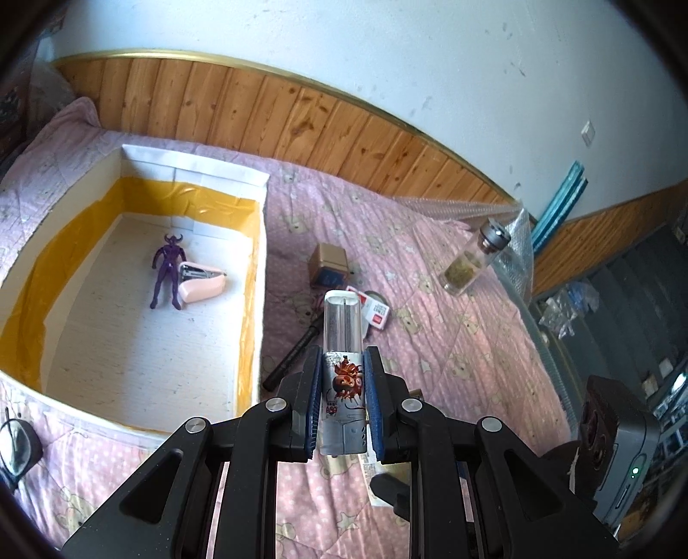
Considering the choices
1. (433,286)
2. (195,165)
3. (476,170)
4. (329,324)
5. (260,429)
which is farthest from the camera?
(476,170)

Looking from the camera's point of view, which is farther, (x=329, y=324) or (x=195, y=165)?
(x=195, y=165)

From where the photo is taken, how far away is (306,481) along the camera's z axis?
8.04 inches

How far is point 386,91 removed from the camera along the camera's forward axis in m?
0.52

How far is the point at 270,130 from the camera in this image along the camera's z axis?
21.70 inches

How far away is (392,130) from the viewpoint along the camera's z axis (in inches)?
23.49

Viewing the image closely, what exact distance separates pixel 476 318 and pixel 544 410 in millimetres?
307

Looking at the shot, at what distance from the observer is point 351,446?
0.09 meters

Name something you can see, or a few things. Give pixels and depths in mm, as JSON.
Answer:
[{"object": "white box", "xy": [257, 267], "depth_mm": 205}, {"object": "wood-panel wall", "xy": [300, 125], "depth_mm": 557}, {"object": "black marker", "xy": [292, 357], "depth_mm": 284}, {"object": "pink stapler", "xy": [201, 282], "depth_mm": 275}]

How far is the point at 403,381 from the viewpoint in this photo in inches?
3.72

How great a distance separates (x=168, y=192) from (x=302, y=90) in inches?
15.99

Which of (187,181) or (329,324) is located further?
(187,181)

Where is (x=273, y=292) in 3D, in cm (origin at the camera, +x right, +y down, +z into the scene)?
(-8.9, 1.0, 34.7)

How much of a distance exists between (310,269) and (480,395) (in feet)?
1.17

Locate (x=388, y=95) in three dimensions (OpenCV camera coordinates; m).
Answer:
(0.119, -0.469, 0.526)

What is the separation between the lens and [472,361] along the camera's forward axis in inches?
17.15

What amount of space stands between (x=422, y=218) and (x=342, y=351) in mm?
750

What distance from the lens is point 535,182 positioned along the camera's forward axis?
30.01 inches
